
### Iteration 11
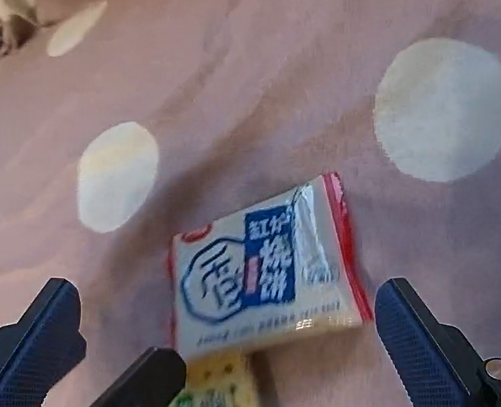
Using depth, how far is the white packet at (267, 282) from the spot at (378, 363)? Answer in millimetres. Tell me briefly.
About 59 millimeters apart.
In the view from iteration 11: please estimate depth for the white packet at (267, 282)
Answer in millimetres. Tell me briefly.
The depth is 174 millimeters.
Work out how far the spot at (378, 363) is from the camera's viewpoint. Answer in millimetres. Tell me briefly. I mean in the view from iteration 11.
The spot at (378, 363) sits about 161 millimeters away.

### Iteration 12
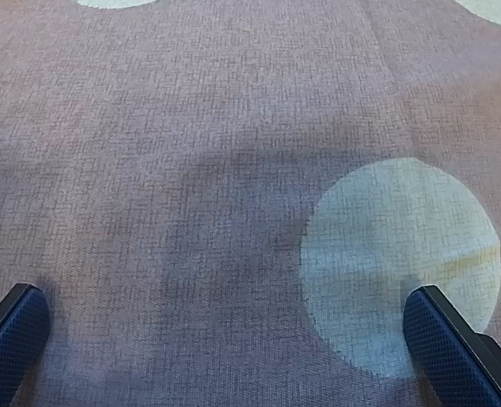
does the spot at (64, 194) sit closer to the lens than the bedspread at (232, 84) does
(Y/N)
Y
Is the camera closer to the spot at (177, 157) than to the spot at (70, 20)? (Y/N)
Y

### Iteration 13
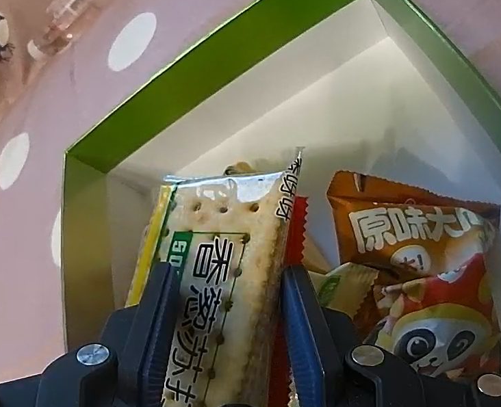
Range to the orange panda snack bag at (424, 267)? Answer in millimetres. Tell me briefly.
It's about 126 millimeters away.
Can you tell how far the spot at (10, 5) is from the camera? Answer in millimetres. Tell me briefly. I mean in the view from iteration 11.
The spot at (10, 5) sits about 361 millimeters away.
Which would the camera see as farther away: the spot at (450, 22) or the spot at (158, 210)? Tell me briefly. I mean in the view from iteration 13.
My answer is the spot at (450, 22).
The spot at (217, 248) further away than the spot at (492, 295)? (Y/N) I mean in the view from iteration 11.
Y
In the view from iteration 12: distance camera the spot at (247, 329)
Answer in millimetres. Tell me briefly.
Around 105 millimeters.
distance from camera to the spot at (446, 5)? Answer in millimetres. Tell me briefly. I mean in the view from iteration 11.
Close to 183 millimeters.
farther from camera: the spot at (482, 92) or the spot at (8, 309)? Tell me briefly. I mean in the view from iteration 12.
I'd go with the spot at (482, 92).
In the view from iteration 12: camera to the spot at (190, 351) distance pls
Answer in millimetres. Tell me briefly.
The spot at (190, 351) sits about 101 millimeters away.
